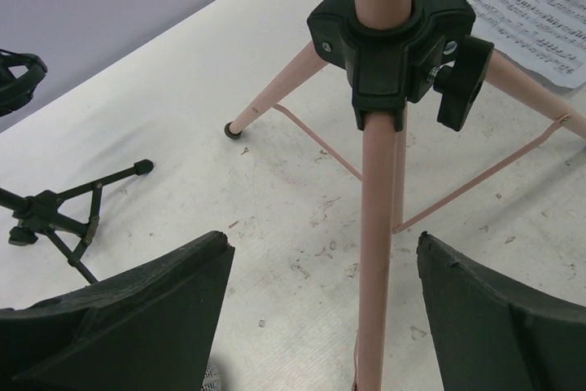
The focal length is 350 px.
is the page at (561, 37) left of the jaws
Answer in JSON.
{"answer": false}
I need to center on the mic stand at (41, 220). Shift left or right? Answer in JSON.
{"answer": "left"}
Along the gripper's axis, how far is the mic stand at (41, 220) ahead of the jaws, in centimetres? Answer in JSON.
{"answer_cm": 10.8}
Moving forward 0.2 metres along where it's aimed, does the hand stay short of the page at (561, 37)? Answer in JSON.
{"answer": true}
